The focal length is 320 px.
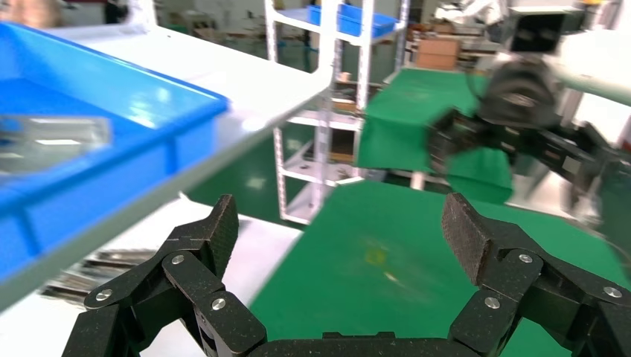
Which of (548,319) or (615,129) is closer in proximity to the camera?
(548,319)

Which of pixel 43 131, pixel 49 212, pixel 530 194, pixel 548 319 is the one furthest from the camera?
pixel 530 194

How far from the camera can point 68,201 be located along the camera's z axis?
0.23m

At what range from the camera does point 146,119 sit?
1.376 ft

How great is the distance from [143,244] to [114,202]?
660mm

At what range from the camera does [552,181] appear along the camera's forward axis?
71.72 inches

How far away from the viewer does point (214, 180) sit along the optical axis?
8.912ft

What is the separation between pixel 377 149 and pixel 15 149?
53.31 inches

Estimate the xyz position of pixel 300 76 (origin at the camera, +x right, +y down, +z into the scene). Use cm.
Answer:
(-3.2, -21.1, 64.5)

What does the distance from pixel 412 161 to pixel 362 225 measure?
0.90 metres

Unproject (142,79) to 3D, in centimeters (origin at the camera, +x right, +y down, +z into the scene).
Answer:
(-21.2, -12.6, 39.2)

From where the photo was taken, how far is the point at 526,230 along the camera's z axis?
71.5cm

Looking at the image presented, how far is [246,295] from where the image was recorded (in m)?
0.71

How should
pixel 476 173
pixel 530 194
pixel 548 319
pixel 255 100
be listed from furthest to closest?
pixel 530 194 → pixel 476 173 → pixel 255 100 → pixel 548 319

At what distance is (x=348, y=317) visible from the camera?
51.1 cm

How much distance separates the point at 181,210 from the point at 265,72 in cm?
53.6

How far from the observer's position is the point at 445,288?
56.7cm

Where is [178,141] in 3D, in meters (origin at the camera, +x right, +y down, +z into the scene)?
(-0.129, -0.038, 0.303)

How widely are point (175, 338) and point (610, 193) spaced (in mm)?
3732

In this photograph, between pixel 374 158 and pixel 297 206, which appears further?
pixel 297 206

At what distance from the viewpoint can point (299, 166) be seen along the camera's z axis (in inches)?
81.24

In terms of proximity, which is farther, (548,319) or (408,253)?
(408,253)

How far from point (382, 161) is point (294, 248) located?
3.277ft
